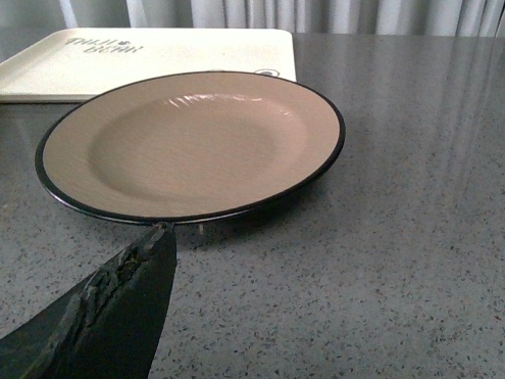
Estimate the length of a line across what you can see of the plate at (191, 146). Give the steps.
True size: about 21.0 cm
Edges: (35, 165), (343, 129)
Size in pixels = sqrt((343 - 35)^2 + (165 - 129)^2) = 310 px
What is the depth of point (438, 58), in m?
0.617
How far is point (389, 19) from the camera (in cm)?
73.2
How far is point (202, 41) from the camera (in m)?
0.660
